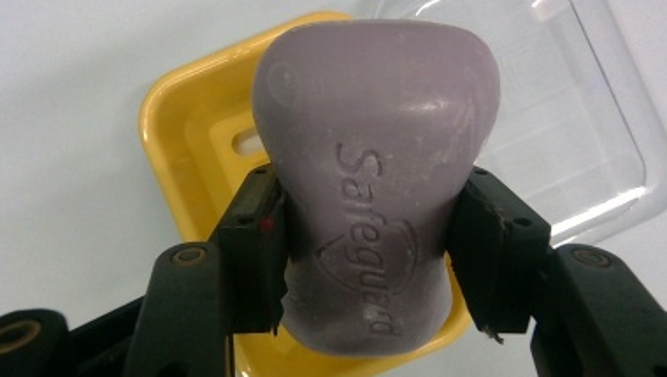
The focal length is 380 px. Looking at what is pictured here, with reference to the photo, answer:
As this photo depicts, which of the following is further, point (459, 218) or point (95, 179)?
point (95, 179)

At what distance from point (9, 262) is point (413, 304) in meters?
0.180

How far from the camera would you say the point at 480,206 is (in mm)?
79

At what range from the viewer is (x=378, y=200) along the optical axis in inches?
3.04

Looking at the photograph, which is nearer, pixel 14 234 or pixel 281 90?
pixel 281 90

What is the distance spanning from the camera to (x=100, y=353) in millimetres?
64

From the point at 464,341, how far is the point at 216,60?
15.6cm

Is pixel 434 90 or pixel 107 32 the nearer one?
pixel 434 90

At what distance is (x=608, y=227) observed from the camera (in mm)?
171

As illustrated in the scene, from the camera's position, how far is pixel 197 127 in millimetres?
153

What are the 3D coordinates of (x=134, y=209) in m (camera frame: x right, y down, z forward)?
(-0.088, 0.009, 0.167)

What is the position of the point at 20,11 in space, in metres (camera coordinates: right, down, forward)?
(-0.139, -0.079, 0.164)

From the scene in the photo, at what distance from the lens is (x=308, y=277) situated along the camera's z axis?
9.0 cm

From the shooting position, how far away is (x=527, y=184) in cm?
17.0

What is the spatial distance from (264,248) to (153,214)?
11.5cm

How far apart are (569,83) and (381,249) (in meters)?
0.142

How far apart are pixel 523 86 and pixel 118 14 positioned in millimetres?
184

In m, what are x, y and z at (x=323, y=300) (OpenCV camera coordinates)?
(-0.002, 0.026, 0.090)

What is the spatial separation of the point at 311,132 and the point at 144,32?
13.6 centimetres

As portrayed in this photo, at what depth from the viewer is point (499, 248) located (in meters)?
0.072

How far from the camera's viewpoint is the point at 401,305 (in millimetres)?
89
